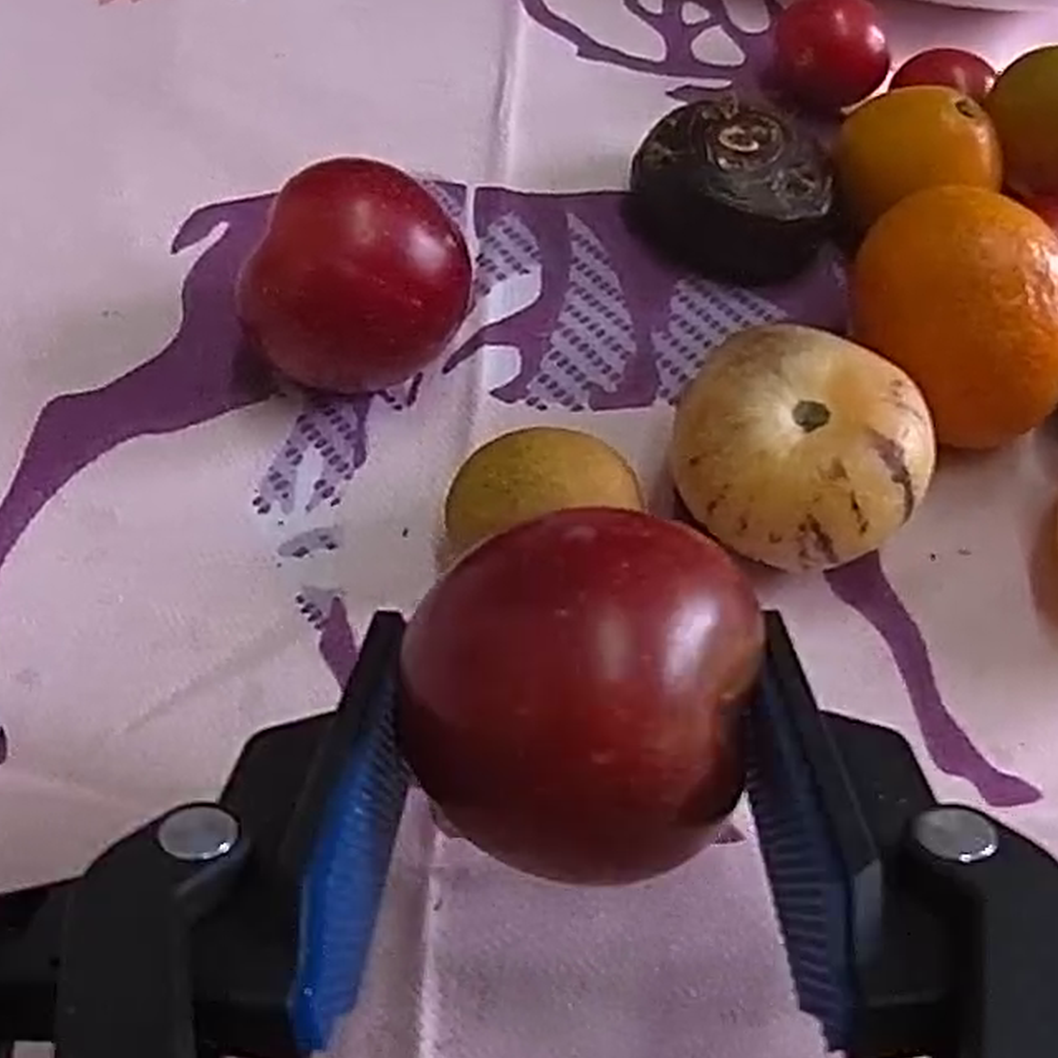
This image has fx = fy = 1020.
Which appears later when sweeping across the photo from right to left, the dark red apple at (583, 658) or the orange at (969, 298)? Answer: the dark red apple
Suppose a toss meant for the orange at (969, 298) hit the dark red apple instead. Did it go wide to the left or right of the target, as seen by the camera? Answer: left
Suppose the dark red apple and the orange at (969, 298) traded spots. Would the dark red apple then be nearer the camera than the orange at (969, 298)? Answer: no
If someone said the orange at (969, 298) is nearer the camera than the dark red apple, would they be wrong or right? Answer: wrong
